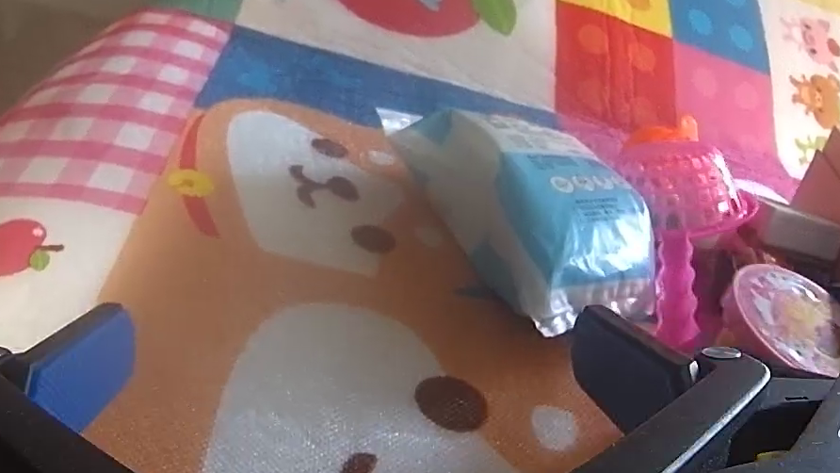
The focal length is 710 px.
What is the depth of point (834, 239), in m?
0.276
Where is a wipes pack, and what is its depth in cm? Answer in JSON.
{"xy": [546, 225], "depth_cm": 22.3}
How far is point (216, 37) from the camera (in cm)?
38.2
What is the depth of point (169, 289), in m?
0.205
